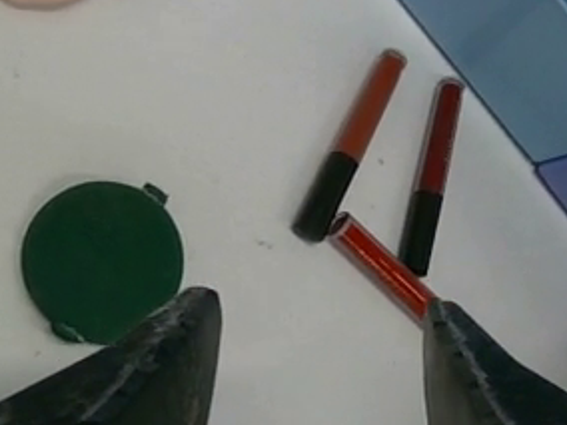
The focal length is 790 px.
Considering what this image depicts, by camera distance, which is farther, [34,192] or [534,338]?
[534,338]

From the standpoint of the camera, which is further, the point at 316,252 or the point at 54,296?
the point at 316,252

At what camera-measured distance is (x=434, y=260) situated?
35.8 cm

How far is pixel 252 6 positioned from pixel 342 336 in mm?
139

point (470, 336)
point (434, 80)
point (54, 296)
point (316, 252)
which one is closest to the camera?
point (470, 336)

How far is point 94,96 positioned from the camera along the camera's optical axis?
10.78 inches

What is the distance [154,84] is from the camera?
0.947 feet

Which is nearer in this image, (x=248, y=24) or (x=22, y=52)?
(x=22, y=52)

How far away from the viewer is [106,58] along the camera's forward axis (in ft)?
0.917

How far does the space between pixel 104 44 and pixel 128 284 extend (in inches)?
3.34

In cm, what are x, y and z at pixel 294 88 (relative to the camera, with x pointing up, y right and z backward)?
(5.1, 0.5, -32.8)

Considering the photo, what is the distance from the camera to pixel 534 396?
0.301 ft

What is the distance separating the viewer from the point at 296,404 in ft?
0.974

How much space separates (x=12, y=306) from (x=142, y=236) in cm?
4.7

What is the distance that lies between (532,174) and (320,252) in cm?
15.9

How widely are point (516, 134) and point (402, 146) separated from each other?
82mm

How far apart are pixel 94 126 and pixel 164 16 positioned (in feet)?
0.178

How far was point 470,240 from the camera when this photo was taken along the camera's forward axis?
1.235 feet

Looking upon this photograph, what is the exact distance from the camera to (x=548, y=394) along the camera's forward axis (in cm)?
9.3

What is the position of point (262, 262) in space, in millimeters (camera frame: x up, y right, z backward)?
(-19, -7, -301)

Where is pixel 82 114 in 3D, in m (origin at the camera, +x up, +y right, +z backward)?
(0.033, -0.067, -0.269)

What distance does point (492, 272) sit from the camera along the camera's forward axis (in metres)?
0.381

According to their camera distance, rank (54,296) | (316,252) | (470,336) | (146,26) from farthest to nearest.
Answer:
(316,252) → (146,26) → (54,296) → (470,336)
